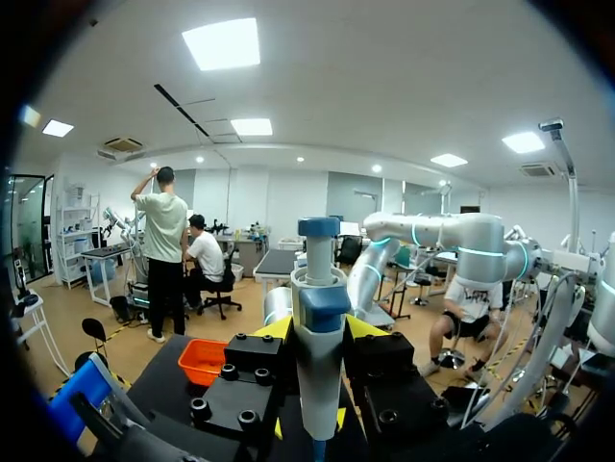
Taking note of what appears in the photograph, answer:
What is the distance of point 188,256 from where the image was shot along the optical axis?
2.03m

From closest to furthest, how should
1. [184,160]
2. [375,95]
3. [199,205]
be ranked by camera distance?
[375,95]
[184,160]
[199,205]

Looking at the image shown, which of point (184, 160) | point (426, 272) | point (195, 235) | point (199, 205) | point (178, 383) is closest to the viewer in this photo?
point (178, 383)

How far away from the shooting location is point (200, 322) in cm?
198.0

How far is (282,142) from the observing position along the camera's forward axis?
11.573ft

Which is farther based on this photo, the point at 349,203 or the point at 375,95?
the point at 349,203

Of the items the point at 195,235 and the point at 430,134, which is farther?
the point at 430,134

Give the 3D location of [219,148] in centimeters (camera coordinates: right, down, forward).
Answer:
(-189.6, -178.7, 333.5)

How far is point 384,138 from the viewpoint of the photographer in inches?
117.82

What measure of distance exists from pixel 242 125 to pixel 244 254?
238.5cm

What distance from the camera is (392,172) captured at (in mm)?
4893

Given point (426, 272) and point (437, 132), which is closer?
point (437, 132)

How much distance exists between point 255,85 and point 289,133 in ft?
4.86

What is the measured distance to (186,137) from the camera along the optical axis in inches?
106.65

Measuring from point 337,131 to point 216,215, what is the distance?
3792 millimetres

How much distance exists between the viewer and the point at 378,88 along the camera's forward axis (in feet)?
5.29

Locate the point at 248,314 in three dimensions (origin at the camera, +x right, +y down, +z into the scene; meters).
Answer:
(-0.892, 0.945, 2.413)

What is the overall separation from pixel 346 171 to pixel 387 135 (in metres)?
2.48

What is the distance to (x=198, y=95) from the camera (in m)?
1.58

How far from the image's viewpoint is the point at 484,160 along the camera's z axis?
2.73m

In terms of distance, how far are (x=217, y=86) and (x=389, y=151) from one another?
129.18 inches

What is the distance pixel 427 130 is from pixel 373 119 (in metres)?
0.84

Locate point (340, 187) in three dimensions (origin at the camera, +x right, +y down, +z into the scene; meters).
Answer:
(0.636, -1.480, 5.467)
